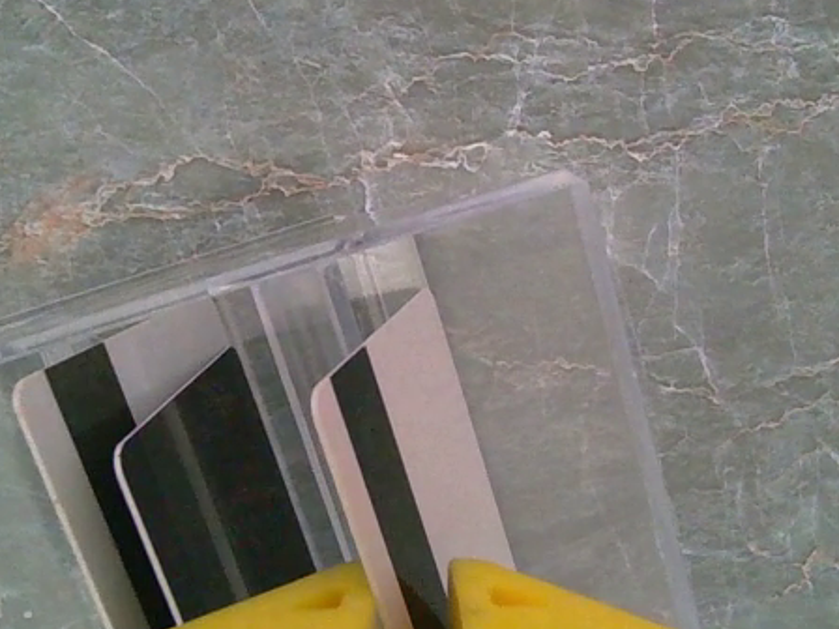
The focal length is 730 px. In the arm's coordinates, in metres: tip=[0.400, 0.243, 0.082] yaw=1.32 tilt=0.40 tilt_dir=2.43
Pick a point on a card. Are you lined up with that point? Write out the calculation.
Card: pixel (390, 412)
Where the gripper would land: (418, 593)
Gap right in the image ≈ -0.004 m
Gap up in the image ≈ 0.023 m
Image right, in the arm's axes = (cos(yaw), sin(yaw)) = (cos(1.32), sin(1.32)) = (0.248, 0.969)
Image up, in the arm's axes = (-sin(yaw), cos(yaw)) = (-0.969, 0.248)
Move = gap right * image right + gap up * image up = -0.004 * (0.248, 0.969) + 0.023 * (-0.969, 0.248) = (-0.023, 0.002) m
New position = tip + move = (0.400, 0.243) + (-0.023, 0.002) = (0.377, 0.245) m
Distance to move = sqrt((-0.023)^2 + 0.002^2) = 0.023 m
Lined up (within 0.02 m)? 0.023 >= 0.02, so no
